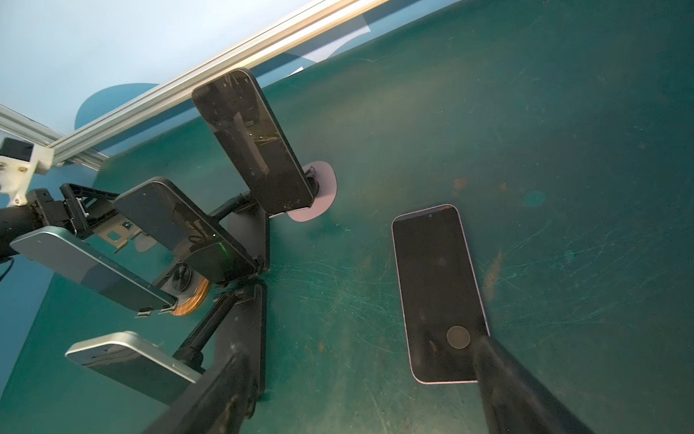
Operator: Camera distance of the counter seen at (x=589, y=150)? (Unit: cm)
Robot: ~23.6 cm
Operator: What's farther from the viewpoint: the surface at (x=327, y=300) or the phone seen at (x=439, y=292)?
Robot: the surface at (x=327, y=300)
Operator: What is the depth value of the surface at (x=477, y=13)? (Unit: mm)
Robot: ~348 mm
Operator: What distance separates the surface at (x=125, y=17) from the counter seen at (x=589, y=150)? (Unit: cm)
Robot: ~66.4 cm
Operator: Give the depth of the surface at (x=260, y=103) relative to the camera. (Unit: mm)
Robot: ~245 mm
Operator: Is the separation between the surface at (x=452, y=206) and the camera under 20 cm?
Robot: nope
